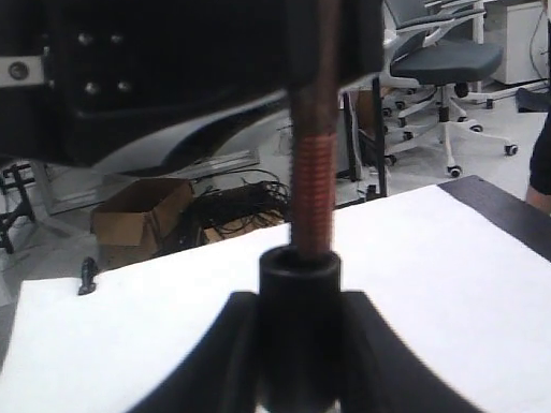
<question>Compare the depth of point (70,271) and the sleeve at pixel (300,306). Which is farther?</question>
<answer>point (70,271)</answer>
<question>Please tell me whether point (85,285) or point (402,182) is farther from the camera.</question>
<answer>point (402,182)</answer>
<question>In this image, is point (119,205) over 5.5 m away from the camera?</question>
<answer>no</answer>
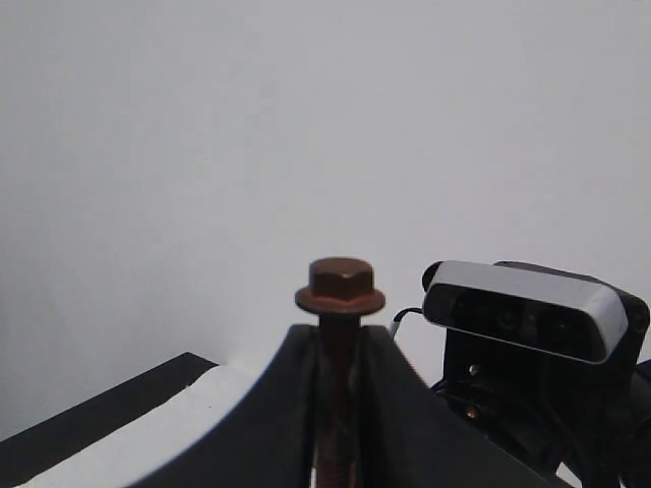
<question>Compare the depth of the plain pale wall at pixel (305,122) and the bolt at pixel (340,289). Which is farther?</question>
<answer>plain pale wall</answer>
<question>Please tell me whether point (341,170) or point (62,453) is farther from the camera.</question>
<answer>point (341,170)</answer>
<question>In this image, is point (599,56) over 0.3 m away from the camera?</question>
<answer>yes</answer>
